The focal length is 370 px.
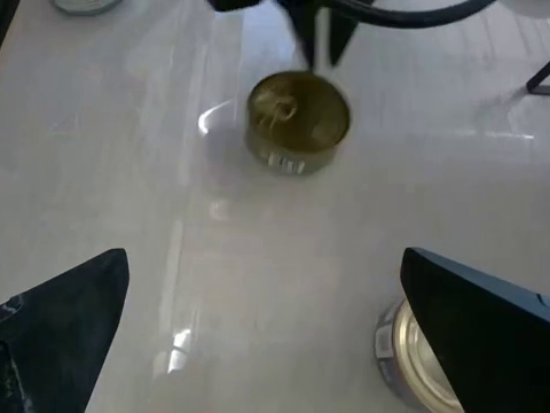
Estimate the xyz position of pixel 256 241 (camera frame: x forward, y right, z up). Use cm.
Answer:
(28.9, -1.5, -2.7)

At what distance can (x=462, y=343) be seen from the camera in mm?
89

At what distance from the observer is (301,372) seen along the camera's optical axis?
0.256 m

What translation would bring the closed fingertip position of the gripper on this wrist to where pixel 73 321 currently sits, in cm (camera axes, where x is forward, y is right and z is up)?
(-3.8, -4.1, -0.5)

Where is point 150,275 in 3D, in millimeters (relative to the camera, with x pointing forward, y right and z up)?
(268, -92, -51)

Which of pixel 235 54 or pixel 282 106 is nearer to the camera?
pixel 282 106

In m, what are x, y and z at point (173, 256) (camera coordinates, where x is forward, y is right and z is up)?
(0.275, -0.077, -0.038)

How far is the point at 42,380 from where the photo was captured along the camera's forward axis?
0.062 metres

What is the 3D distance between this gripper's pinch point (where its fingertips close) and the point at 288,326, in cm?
17.1

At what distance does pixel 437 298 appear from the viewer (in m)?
0.097

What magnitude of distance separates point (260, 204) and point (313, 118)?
0.082 metres

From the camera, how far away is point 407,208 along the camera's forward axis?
31.7 cm

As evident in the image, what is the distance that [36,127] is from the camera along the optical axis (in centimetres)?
30.6

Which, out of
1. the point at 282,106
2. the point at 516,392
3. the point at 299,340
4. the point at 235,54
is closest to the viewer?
the point at 516,392

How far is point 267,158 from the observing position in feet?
1.018

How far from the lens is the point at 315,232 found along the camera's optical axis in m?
0.298

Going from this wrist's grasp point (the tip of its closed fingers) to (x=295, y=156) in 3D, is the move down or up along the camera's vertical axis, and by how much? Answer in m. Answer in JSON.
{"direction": "up", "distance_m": 0.058}

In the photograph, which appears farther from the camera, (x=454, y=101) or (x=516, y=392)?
(x=454, y=101)

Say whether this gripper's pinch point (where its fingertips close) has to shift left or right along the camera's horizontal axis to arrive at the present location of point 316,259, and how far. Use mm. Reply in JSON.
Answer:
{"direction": "right", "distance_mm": 31}

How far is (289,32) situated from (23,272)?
0.328 metres

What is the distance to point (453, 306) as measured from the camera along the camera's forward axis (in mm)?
91

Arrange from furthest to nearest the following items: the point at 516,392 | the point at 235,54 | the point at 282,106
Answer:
the point at 235,54 > the point at 282,106 > the point at 516,392

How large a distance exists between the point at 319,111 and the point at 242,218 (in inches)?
4.21

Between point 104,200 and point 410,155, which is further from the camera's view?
point 410,155

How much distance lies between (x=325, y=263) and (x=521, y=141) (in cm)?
22.2

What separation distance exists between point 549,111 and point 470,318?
1.245 feet

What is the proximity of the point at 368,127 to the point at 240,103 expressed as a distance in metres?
0.118
